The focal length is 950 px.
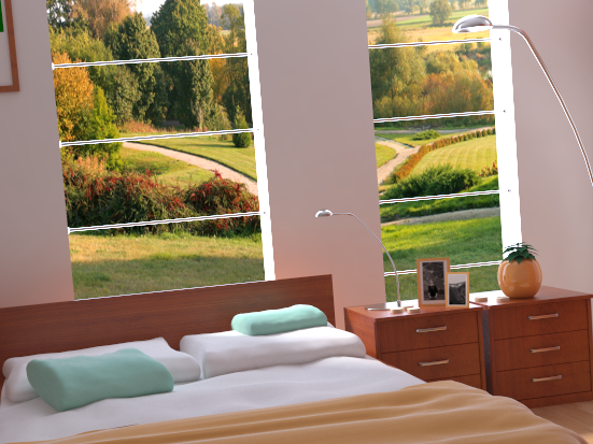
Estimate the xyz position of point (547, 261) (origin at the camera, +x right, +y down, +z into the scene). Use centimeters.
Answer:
(117, 19, 462)

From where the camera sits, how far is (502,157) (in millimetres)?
4695

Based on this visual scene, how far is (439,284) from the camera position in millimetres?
3857

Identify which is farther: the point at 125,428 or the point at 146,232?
the point at 146,232

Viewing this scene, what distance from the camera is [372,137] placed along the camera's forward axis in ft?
14.3

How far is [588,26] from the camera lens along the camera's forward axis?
15.2ft

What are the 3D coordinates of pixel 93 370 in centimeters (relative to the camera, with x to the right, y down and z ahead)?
(-66, 48, 304)

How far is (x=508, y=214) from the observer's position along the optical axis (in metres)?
4.68

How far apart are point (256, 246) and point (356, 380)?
3252 millimetres

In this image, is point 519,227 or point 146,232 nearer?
point 519,227

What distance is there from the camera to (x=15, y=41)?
3.94 m

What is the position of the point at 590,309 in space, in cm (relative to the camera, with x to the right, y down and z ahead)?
(115, 35, 388)

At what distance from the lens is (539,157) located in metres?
4.59

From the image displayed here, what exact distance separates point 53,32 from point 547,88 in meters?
3.08

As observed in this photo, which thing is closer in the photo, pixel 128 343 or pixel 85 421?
pixel 85 421

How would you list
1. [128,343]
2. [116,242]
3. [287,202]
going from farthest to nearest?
[116,242] > [287,202] > [128,343]

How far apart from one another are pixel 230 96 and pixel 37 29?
2.42 m

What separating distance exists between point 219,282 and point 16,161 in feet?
8.34

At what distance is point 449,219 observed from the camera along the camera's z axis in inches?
253

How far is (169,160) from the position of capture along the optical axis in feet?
20.4

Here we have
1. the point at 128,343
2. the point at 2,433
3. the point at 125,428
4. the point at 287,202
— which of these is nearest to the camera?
the point at 125,428

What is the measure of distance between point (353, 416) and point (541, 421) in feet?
1.56

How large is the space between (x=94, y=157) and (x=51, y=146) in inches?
82.8
